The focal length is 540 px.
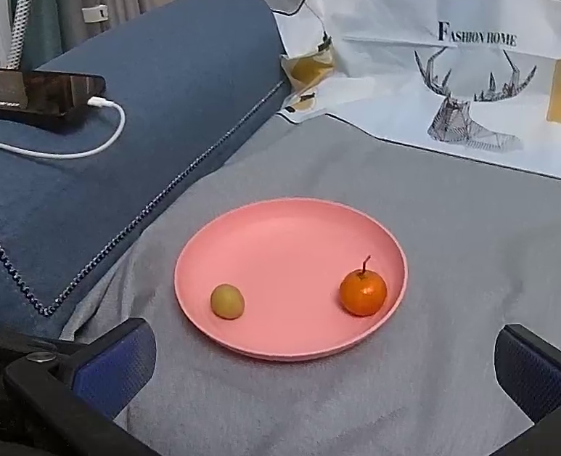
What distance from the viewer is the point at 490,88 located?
71.2 cm

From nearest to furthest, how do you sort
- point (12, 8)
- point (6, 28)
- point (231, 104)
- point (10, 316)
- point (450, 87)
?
point (10, 316) → point (231, 104) → point (450, 87) → point (12, 8) → point (6, 28)

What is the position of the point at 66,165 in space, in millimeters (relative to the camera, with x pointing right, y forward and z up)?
(-180, 431, 50)

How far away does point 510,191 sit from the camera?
0.576 meters

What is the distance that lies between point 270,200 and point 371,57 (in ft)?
1.226

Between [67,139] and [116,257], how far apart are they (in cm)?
12.1

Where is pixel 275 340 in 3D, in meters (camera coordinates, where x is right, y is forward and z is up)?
(-0.005, 0.431, -0.090)

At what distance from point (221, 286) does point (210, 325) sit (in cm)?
3.5

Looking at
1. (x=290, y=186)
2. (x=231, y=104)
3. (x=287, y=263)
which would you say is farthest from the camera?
(x=231, y=104)

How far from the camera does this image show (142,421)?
383mm

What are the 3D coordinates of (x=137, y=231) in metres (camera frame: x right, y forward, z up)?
(-0.141, 0.524, -0.004)

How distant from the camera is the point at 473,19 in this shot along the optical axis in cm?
70.5

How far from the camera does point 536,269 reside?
1.551 ft

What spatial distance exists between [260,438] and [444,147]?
0.444m

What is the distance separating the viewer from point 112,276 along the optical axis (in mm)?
476

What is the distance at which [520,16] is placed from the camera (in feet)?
2.194

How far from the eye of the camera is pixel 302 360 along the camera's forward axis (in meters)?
0.409

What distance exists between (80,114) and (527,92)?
0.588 metres

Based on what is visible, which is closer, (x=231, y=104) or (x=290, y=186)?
(x=290, y=186)

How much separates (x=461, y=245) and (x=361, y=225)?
3.99 inches

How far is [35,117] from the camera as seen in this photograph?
0.432 m

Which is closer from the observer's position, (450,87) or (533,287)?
(533,287)
